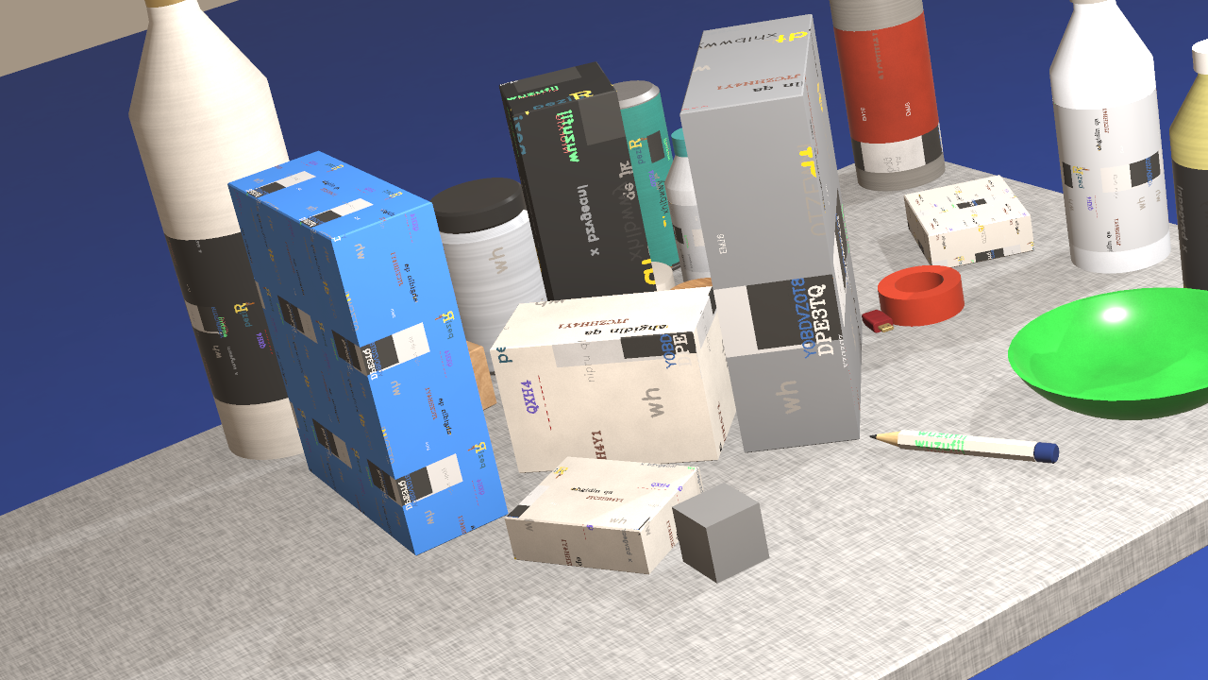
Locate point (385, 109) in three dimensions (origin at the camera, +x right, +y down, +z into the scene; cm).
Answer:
(-48.0, -50.7, 453.2)

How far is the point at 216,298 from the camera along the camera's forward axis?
1289mm

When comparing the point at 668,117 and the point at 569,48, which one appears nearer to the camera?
the point at 668,117

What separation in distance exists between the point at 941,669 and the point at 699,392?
0.257m

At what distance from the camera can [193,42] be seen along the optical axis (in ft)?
4.087

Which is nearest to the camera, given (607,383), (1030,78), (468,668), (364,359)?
(468,668)

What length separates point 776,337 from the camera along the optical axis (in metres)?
1.175

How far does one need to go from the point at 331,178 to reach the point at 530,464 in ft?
0.682

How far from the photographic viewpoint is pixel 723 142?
3.707 ft

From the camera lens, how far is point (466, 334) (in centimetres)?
137.3

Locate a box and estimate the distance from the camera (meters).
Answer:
(615, 379), 1.199 meters

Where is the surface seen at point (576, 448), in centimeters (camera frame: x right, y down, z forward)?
(-1.7, 6.4, 122.6)

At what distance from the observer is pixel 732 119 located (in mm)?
1124

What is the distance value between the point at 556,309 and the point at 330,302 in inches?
6.43

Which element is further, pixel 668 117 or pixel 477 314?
pixel 668 117

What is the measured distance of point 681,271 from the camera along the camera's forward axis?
4.792ft

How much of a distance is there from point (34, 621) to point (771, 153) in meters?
0.502

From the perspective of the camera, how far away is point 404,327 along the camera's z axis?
113.2cm
